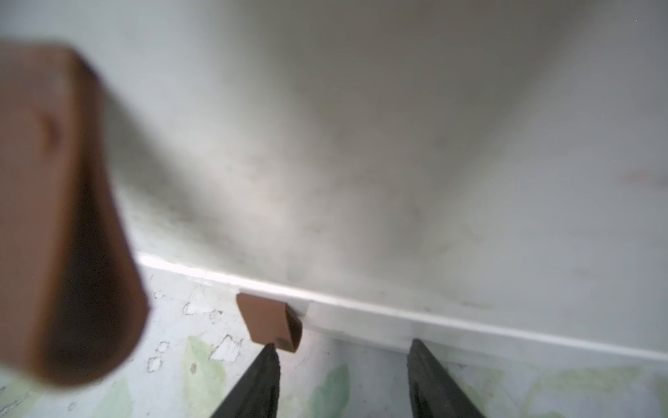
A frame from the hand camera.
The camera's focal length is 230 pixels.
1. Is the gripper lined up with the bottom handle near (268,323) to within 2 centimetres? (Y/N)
N
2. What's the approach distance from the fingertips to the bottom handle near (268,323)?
1.2 centimetres or so.
